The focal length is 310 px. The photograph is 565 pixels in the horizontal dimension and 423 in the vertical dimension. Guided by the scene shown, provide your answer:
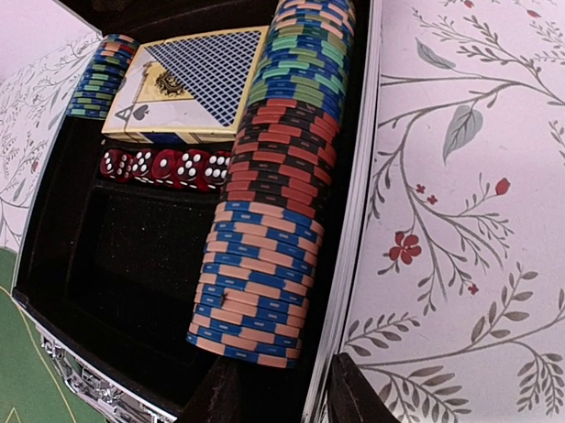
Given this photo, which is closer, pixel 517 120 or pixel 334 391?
pixel 334 391

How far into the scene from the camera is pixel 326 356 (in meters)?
0.09

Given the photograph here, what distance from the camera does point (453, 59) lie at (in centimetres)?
12.8

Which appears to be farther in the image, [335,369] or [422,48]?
[422,48]

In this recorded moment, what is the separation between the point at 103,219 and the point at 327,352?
0.14 metres

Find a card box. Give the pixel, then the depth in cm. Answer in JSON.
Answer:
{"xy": [192, 81], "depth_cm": 13.5}

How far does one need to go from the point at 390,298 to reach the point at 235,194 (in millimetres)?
70

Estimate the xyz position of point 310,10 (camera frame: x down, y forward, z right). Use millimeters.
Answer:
(-79, 105, 11)

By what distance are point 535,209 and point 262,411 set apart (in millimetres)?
132

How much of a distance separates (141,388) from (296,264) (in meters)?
0.08

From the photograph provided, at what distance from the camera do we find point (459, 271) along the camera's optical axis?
0.349ft

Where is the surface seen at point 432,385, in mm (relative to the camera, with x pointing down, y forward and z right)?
(67, 98, 58)

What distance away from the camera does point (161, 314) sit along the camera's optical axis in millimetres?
134

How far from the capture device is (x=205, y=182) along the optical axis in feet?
0.43

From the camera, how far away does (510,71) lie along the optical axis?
0.381 feet

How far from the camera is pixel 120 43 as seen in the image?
0.16 meters

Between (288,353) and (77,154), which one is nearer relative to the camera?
(288,353)

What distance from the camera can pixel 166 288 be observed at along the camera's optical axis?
13.6 cm
